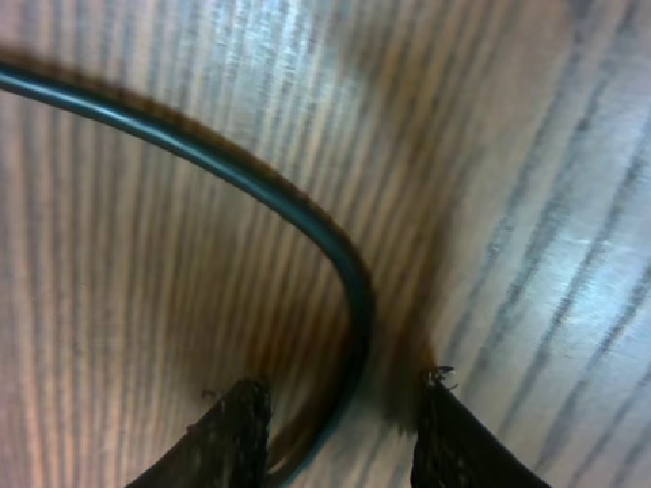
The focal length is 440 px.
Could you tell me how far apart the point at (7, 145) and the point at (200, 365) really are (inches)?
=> 2.3 in
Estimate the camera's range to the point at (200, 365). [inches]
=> 3.9 in
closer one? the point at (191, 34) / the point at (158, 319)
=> the point at (191, 34)
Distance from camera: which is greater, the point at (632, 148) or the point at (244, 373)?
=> the point at (244, 373)
